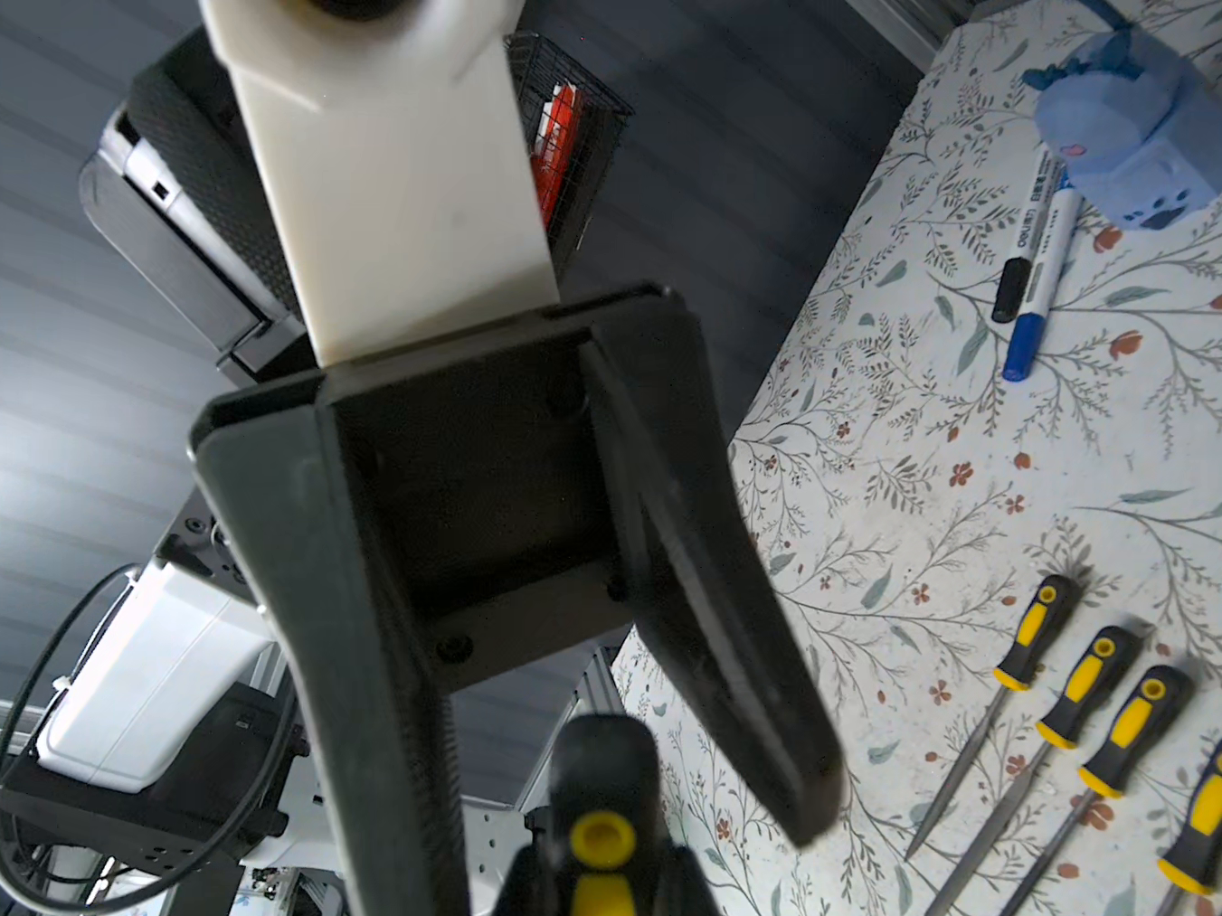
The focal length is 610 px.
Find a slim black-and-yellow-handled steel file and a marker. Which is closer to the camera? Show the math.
Slim black-and-yellow-handled steel file: at (1052, 604), depth ≈ 31.5 cm
Marker: at (1052, 269), depth ≈ 38.1 cm
Depths: 31.5 < 38.1
Closer: slim black-and-yellow-handled steel file
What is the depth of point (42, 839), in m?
0.313
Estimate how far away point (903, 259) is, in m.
0.522
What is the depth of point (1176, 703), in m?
0.265
